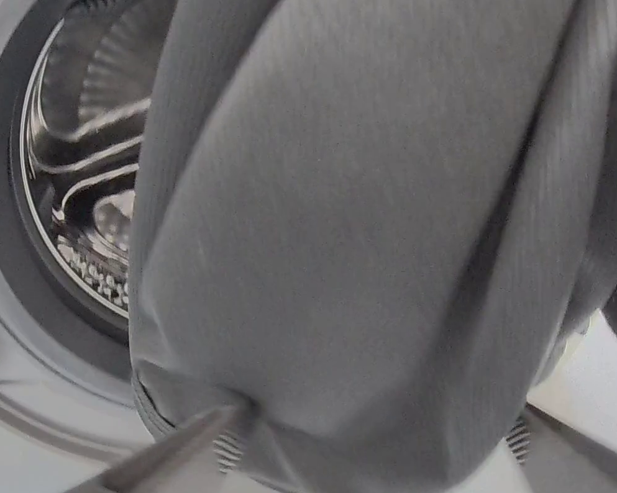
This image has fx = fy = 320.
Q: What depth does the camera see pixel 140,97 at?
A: Looks like 35.1 cm.
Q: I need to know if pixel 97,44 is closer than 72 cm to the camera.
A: Yes
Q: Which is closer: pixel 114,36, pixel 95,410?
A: Pixel 95,410 sits closer.
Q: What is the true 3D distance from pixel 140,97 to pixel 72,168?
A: About 12.9 cm.
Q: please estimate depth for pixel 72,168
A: I'd say 36.8 cm.
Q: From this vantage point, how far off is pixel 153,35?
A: I'd say 32.3 cm.
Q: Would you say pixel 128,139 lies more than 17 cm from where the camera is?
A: Yes
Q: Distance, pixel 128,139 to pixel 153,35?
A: The distance is about 12.7 cm.
